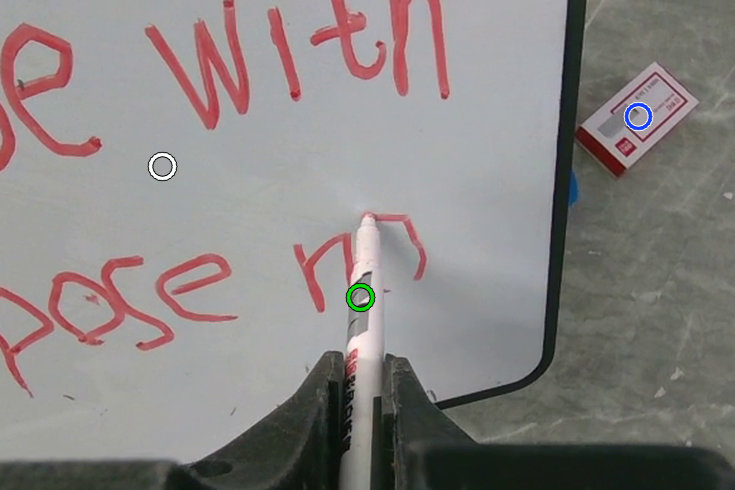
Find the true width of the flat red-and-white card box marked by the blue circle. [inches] 1.5 in.
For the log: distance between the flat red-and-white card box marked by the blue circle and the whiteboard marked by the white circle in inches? 10.7 in.
